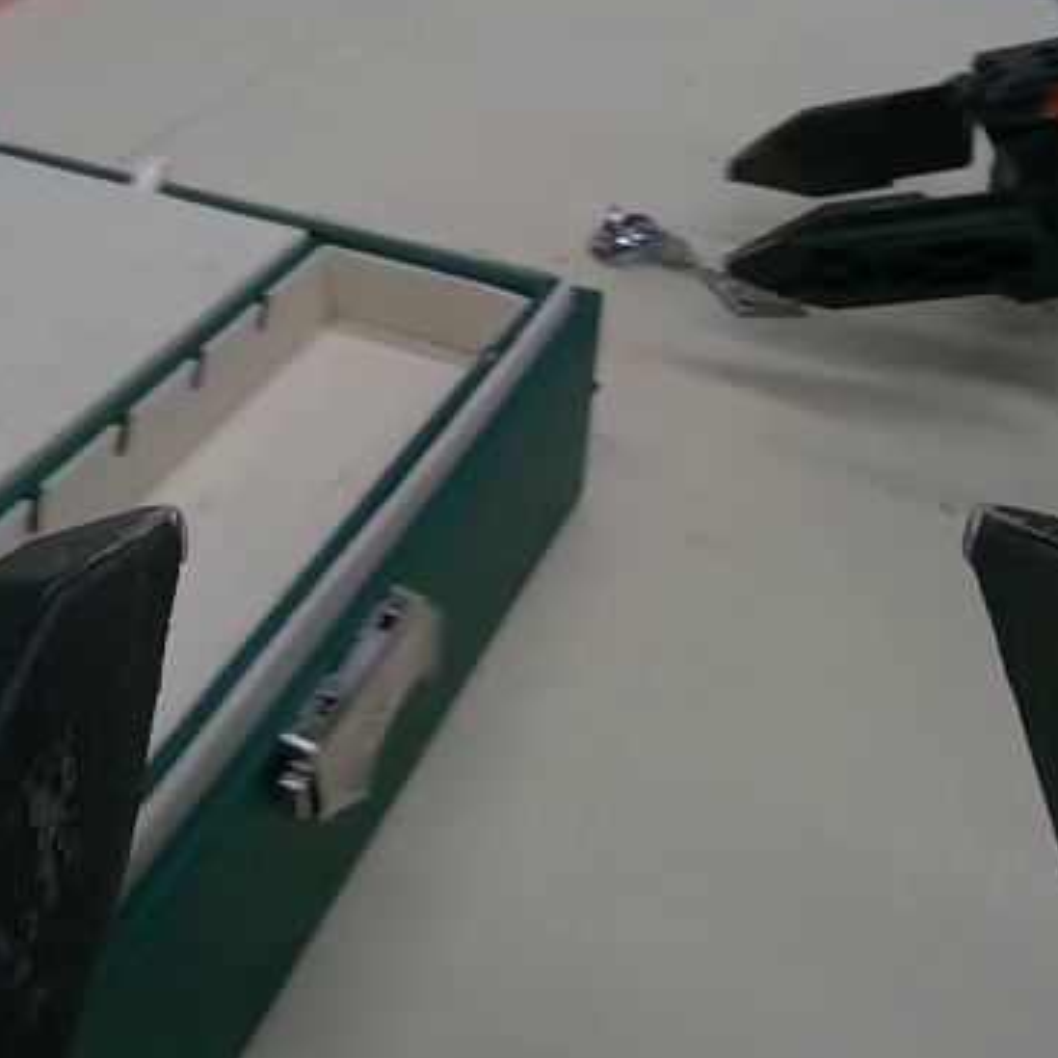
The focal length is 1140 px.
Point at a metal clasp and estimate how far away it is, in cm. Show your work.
Location: (333, 744)
Edges: (298, 817), (413, 593)
Size in pixels = √((413 − 298)² + (817 − 593)²) = 252 px
Real size ≈ 3.5 cm
Depth = focal length × real size / size in pixels = 1140 × 3.5 / 252 = 15.8 cm
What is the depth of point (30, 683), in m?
0.068
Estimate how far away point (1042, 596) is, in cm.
8.7
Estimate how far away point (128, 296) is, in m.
0.233
